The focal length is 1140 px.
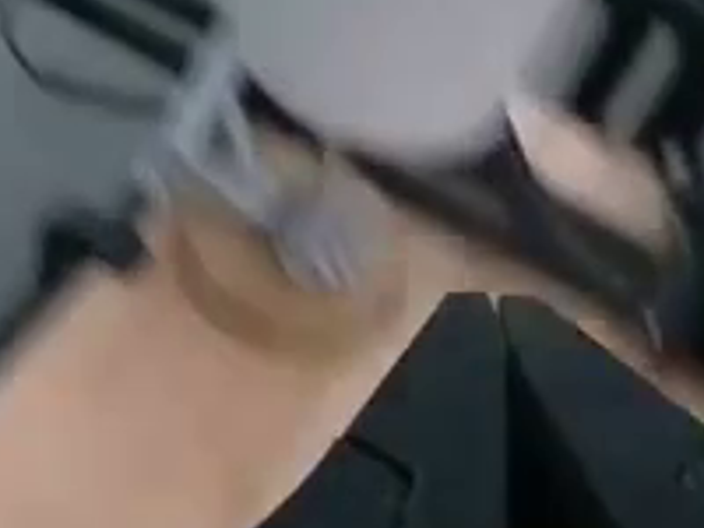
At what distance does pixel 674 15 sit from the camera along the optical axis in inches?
39.82

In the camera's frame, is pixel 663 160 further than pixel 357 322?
Yes

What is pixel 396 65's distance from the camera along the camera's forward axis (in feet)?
1.780

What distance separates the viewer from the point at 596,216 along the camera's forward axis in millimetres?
813

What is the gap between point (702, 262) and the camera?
785 millimetres

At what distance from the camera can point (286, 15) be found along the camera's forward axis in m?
0.548

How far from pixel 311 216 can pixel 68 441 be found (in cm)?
18.3

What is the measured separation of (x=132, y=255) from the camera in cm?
67.9

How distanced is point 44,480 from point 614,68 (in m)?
0.702

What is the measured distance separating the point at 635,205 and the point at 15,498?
19.12 inches

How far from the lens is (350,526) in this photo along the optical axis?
0.065m

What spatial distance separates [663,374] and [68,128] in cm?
137.5

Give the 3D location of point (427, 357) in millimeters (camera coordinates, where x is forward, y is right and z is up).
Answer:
(90, 6, -7)

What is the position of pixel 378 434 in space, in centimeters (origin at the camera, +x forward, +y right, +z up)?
(7.6, 0.2, -1.1)

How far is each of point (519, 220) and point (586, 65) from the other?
37.0cm

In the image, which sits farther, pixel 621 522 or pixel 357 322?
pixel 357 322

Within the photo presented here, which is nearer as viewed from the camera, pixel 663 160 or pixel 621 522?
pixel 621 522

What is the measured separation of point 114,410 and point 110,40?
31.0 cm

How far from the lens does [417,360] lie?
0.089 metres

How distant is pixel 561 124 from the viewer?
878 mm

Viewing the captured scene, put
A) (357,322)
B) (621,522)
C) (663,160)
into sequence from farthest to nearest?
(663,160) > (357,322) > (621,522)

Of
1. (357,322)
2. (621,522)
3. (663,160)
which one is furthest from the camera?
(663,160)

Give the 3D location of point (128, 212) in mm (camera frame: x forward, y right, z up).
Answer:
(699, -135, 32)
